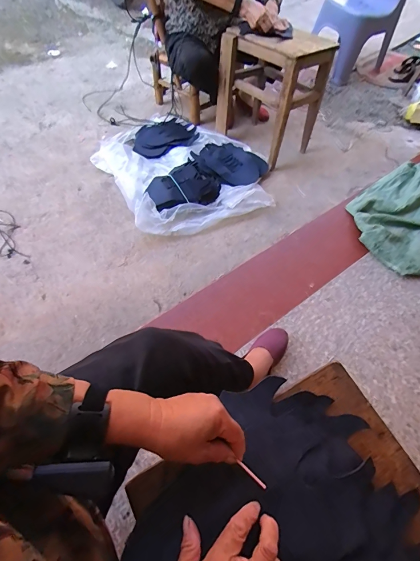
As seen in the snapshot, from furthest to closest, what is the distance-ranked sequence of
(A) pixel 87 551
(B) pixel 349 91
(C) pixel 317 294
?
(B) pixel 349 91 > (C) pixel 317 294 > (A) pixel 87 551

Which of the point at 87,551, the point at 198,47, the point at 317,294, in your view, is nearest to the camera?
the point at 87,551

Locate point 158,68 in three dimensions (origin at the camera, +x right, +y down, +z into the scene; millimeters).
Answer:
(-238, -990, 1526)

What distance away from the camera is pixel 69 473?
0.31 m

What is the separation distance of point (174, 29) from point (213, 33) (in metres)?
0.16

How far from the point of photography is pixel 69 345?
3.054 ft

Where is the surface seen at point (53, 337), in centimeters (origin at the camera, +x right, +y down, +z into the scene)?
(-45.3, 16.5, 95.0)

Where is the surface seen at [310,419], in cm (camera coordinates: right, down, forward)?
(13.1, 18.1, 42.8)

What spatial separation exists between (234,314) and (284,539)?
64.8 centimetres

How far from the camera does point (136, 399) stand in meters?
0.35

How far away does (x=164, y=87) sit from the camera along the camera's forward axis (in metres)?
1.63

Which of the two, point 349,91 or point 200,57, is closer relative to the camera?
point 200,57

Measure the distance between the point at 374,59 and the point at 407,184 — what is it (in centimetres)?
114.4

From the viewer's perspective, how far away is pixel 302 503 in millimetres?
367

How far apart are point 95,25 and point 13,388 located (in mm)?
2474

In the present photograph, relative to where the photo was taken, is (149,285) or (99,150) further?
(99,150)

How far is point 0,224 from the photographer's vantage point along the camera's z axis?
122.7 centimetres

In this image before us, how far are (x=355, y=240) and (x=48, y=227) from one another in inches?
44.37

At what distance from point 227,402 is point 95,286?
74.0cm

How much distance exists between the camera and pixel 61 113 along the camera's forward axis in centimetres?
164.5

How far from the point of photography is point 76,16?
6.716ft

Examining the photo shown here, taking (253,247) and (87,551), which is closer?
(87,551)

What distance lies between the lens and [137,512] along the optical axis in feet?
1.21
